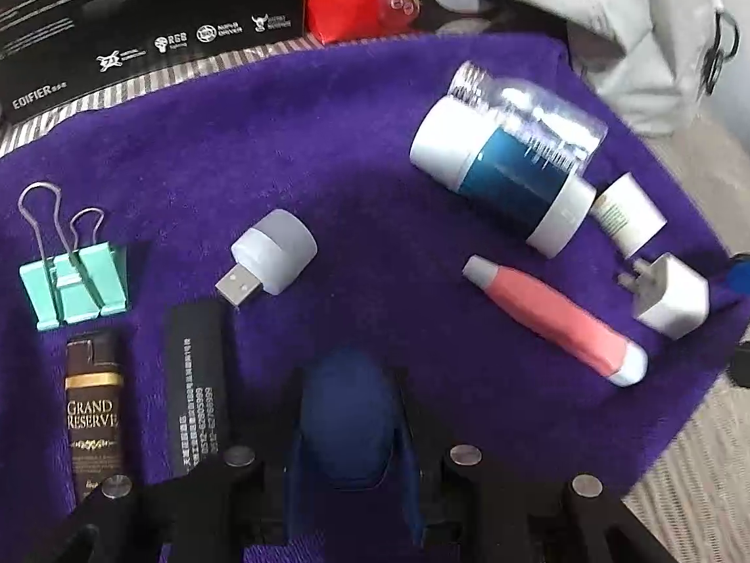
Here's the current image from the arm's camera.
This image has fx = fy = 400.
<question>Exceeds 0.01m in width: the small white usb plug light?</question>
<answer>yes</answer>
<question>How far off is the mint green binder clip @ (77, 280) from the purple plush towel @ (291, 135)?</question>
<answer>0.113m</answer>
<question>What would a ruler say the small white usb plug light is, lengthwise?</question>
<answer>0.036m</answer>
